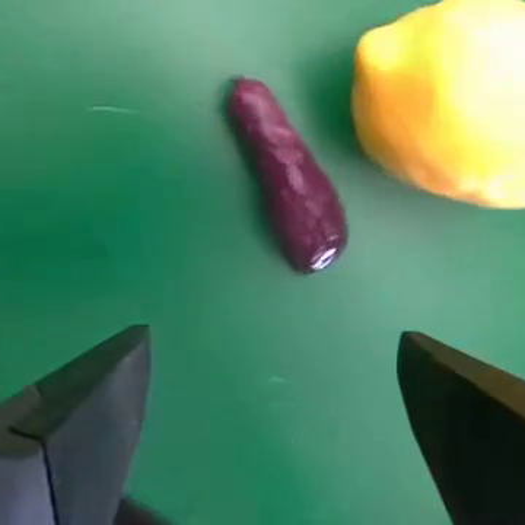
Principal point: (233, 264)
Along the camera's axes (x right, y down, z forward), how many inches is the purple vegetable from the gripper's fingertips in x, in y, and in z? Make each value positive if it lies on that axis's positive side of the fingertips.
0.2, -1.7, 0.8
Suppose the fingertips of the gripper sit at the origin. Along the camera axes, x right, y down, z forward, where is the lemon, in inches?
1.7, -2.1, -0.4
